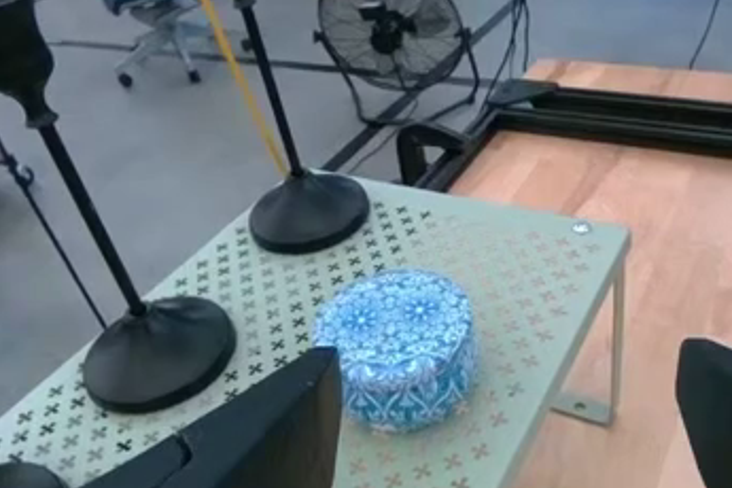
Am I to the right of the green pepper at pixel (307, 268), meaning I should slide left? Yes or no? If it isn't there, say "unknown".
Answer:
unknown
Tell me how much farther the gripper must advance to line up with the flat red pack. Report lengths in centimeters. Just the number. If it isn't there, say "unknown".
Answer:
unknown
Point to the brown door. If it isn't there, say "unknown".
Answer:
unknown
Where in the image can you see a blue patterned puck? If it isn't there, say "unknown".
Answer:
(402, 346)
